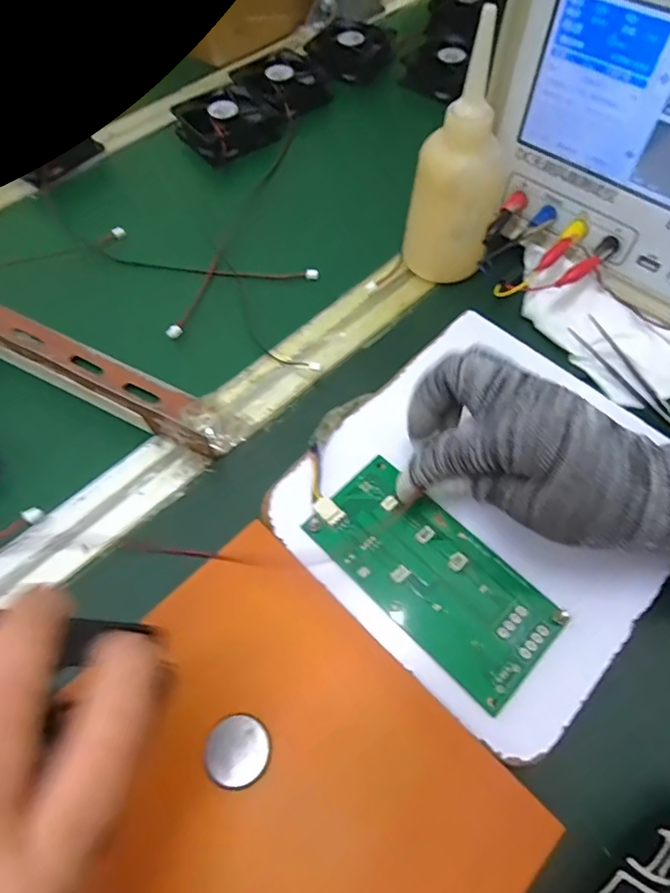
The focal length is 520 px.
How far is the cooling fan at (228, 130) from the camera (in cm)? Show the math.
Edges: (183, 142), (269, 105)
Physical span ≈ 9.3 cm
Span in the image = √((269 − 183)² + (142 − 105)²) = 94 px
Distance from the camera = focal length × physical span / span in the image = 520 × 9.3 / 94 = 51.4 cm
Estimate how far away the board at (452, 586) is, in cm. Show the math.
Edges: (314, 503), (523, 681)
Physical span ≈ 14.7 cm
Span in the image = √((523 − 314)² + (681 − 503)²) = 275 px
Distance from the camera = focal length × physical span / span in the image = 520 × 14.7 / 275 = 27.8 cm
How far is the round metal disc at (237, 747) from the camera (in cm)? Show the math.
Edges: (237, 714), (237, 791)
Physical span ≈ 3.5 cm
Span in the image = 791 − 714 = 77 px
Distance from the camera = focal length × physical span / span in the image = 520 × 3.5 / 77 = 23.6 cm
